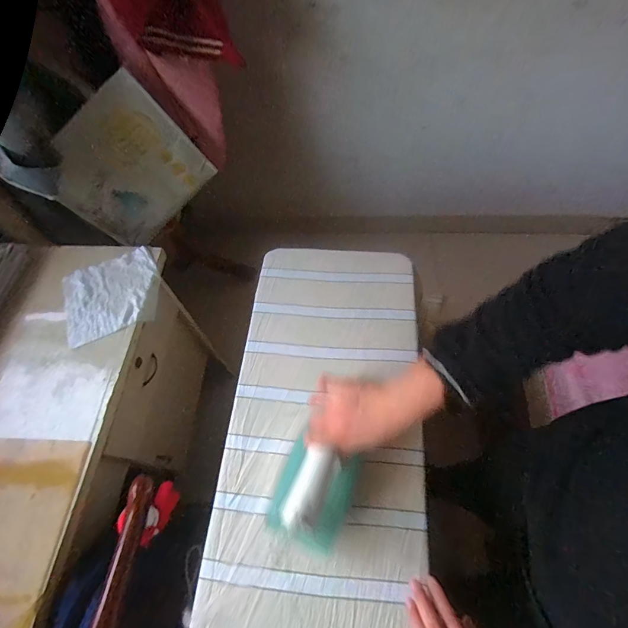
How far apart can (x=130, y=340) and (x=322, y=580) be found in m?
0.49

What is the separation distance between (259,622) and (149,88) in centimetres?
106.0

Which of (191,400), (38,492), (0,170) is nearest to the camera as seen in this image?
(38,492)

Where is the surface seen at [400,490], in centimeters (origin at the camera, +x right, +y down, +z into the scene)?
(12.7, 25.8, 50.3)

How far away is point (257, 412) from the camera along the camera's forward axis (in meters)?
0.56

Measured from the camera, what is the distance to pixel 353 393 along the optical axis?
0.42 m

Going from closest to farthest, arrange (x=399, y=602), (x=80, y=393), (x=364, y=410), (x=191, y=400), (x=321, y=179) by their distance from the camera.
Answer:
(x=364, y=410), (x=399, y=602), (x=80, y=393), (x=191, y=400), (x=321, y=179)

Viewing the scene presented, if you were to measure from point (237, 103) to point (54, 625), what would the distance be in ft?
3.44

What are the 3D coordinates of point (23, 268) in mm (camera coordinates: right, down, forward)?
(-567, -88, 671)

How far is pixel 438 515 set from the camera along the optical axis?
0.48 m

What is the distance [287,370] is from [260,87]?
705 millimetres

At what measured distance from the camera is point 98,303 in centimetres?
64.9

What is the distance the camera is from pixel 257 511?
0.49 metres

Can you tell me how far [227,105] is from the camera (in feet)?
2.90

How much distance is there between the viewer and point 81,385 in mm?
578

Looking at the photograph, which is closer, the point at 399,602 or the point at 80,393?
the point at 399,602

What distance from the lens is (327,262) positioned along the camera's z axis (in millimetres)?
683

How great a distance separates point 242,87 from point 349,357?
0.71 meters

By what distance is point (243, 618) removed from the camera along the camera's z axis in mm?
440

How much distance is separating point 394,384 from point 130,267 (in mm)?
568

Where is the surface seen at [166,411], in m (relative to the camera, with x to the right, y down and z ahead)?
(-0.359, 0.237, 0.837)

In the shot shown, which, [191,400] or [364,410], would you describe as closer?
[364,410]

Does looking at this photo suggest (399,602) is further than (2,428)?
No
